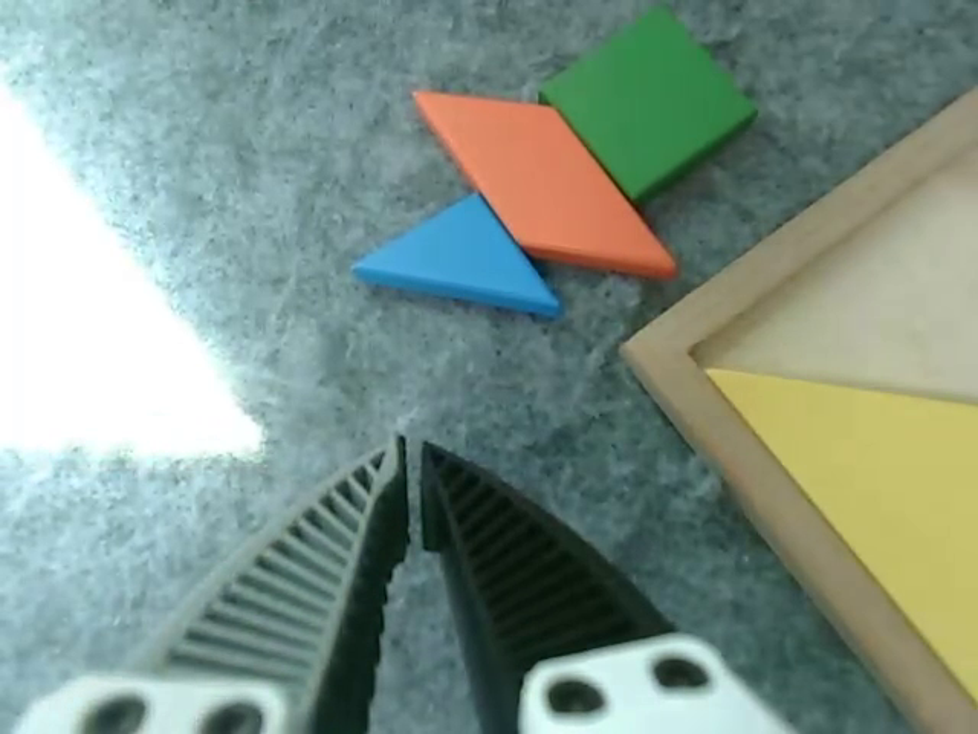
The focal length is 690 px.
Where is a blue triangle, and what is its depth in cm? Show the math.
Pixel: (460, 260)
Edge pixels: (455, 298), (474, 194)
Span in the image = √((474 − 455)² + (298 − 194)²) = 106 px
True span ≈ 2.2 cm
Depth = focal length × true span ÷ span in the image = 690 × 2.2 ÷ 106 = 14.3 cm
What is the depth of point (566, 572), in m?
0.092
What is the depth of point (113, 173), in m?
0.155
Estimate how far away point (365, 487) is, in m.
0.114
